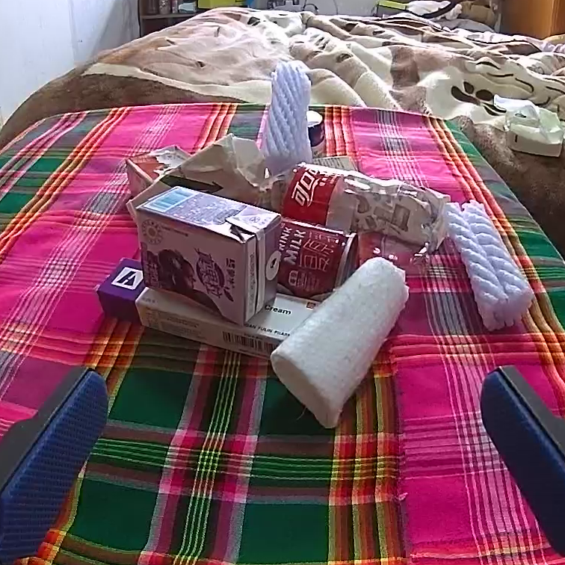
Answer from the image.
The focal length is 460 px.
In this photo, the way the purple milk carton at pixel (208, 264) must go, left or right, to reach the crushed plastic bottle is right.
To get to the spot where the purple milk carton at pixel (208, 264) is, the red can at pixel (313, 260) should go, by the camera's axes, 5.2 cm to the left, 0.0 cm down and 3.2 cm back.
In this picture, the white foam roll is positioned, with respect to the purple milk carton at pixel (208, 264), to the right.
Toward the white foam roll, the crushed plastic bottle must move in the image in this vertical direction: down.
